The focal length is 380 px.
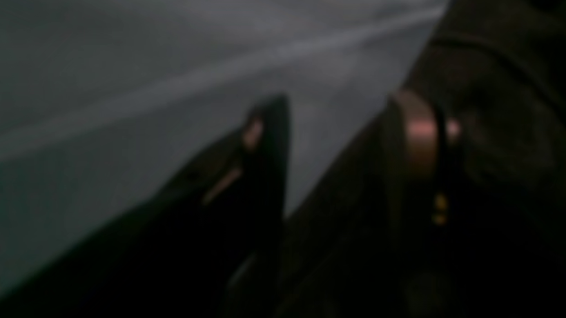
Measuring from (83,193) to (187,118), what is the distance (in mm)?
50

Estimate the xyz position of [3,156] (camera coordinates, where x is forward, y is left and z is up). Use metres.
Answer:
(0.164, 0.106, 0.001)

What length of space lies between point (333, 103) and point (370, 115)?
0.018 meters

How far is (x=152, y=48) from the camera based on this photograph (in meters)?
0.169

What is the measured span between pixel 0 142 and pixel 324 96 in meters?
0.128

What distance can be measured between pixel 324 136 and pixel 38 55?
11.8cm

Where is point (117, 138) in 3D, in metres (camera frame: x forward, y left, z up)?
(0.167, 0.066, 0.009)

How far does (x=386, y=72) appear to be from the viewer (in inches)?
6.72

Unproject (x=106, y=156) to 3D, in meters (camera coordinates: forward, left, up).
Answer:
(0.167, 0.070, 0.001)

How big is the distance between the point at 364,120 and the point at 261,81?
4.9 cm

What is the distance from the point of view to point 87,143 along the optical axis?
0.547 feet

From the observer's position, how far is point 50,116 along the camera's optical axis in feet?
0.544

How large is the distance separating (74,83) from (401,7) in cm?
14.5

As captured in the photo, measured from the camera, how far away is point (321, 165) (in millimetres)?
170

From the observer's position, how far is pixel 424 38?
0.171 m

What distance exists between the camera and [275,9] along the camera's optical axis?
17.1cm

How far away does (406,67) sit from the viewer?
171 mm

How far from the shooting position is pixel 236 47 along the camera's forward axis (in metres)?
0.170
